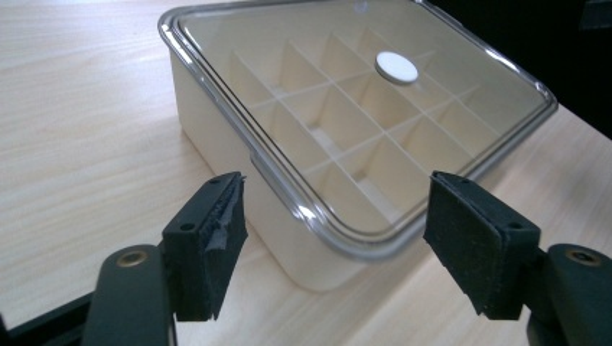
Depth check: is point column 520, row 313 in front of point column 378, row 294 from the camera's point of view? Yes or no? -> Yes
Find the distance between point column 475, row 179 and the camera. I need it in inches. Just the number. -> 7.7
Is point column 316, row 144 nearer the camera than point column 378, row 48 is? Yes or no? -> Yes
